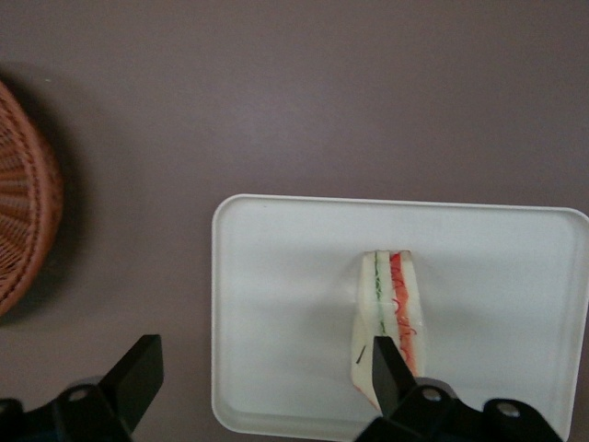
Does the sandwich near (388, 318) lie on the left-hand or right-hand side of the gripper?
right

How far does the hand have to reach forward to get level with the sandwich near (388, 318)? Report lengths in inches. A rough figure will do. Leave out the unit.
6

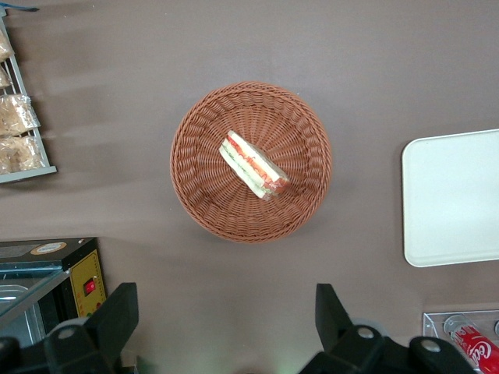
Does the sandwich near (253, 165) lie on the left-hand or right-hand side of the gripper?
right

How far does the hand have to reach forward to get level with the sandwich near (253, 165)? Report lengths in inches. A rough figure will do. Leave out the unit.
14

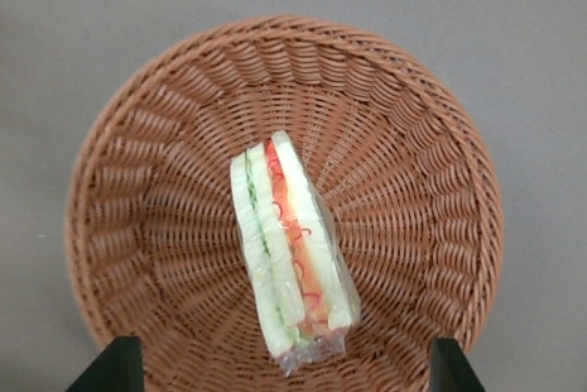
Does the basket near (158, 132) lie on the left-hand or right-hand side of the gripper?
left

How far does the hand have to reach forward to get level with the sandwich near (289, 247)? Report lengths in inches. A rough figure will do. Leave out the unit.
4

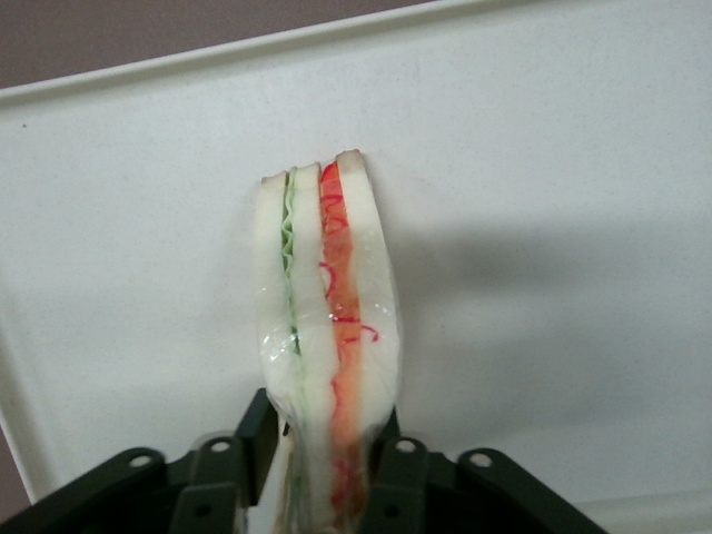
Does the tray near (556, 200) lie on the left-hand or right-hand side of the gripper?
right

